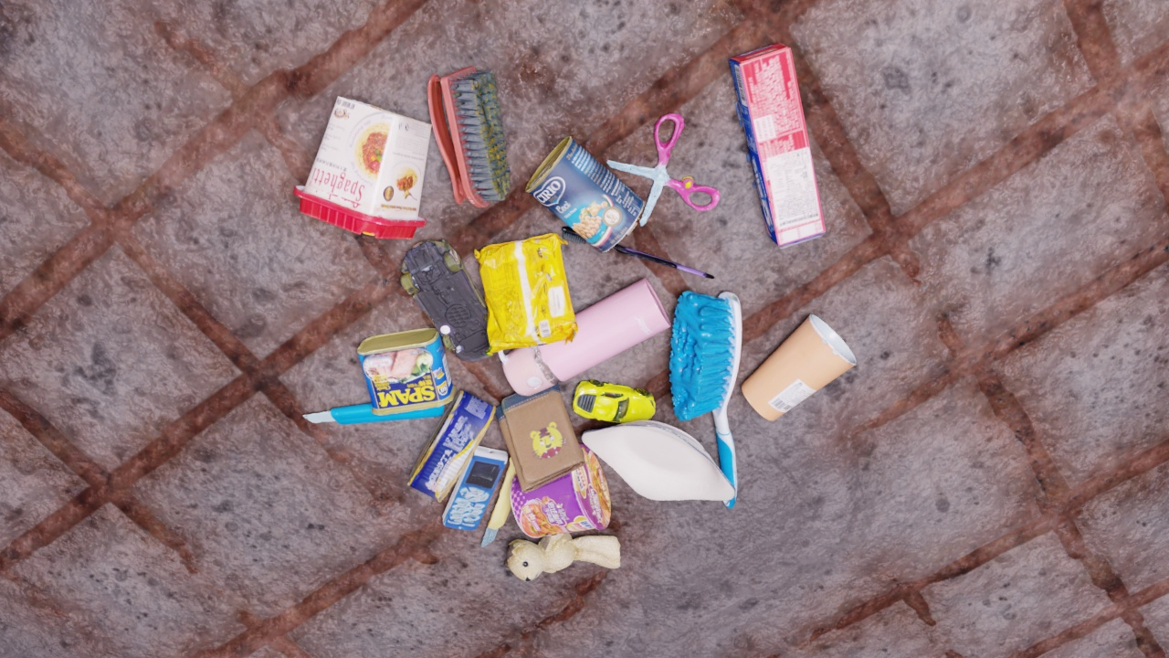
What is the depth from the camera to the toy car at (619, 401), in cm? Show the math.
Opposite edges: (573, 395), (655, 410)
Actual span across the view ≈ 10.4 cm
Apparent span = √((655 - 573)² + (410 - 395)²) = 83 px
Focal length ≈ 840 px
Distance from the camera = focal length · actual span / apparent span = 840 · 10.4 / 83 = 105.3 cm
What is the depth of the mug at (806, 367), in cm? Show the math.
Opposite edges: (838, 334), (758, 414)
Actual span across the view ≈ 13.5 cm
Apparent span = √((838 - 758)² + (414 - 334)²) = 113 px
Distance from the camera = focal length · actual span / apparent span = 840 · 13.5 / 113 = 100.4 cm
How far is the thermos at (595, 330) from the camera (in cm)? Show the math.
Opposite edges: (507, 379), (660, 300)
Actual span across the view ≈ 20.2 cm
Apparent span = √((660 - 507)² + (379 - 300)²) = 172 px
Distance from the camera = focal length · actual span / apparent span = 840 · 20.2 / 172 = 98.7 cm
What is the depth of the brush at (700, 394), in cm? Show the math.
Opposite edges: (732, 293), (725, 477)
Actual span across the view ≈ 22.6 cm
Apparent span = √((732 - 725)² + (477 - 293)²) = 184 px
Distance from the camera = focal length · actual span / apparent span = 840 · 22.6 / 184 = 103.2 cm
